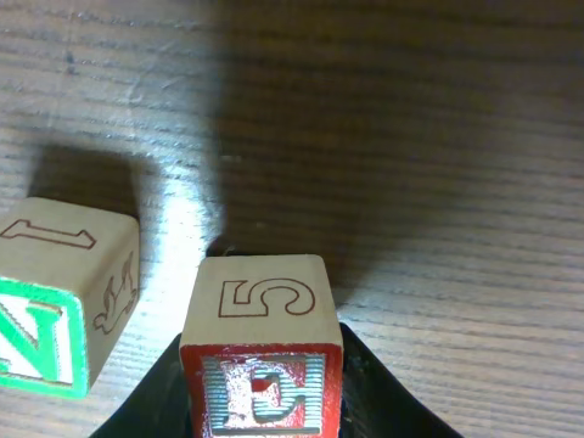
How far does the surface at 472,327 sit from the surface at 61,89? 4.5 inches
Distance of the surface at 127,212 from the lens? 3.7 inches
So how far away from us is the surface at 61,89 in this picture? 3.1 inches
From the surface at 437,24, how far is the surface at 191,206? 2.5 inches
